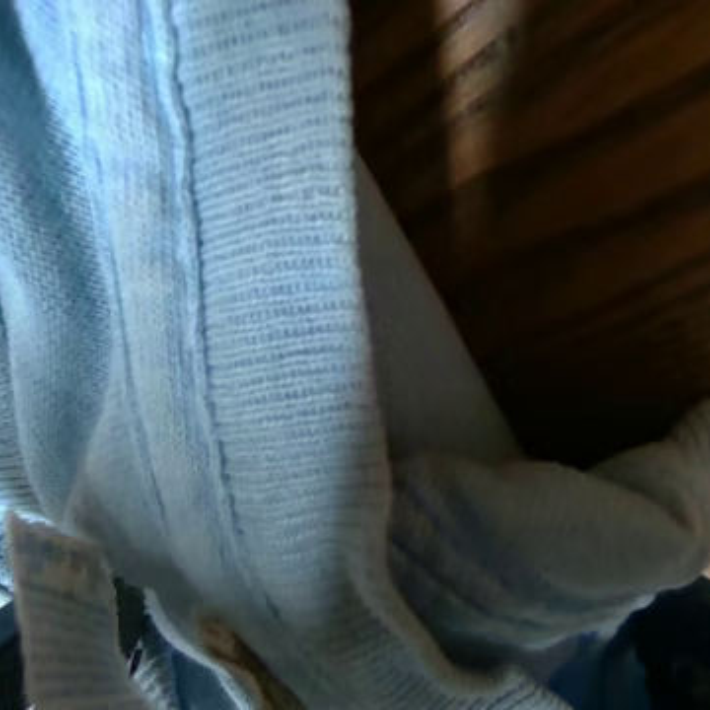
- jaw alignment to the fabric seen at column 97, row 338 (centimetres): left 3, then up 4
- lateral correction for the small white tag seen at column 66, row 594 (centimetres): left 4
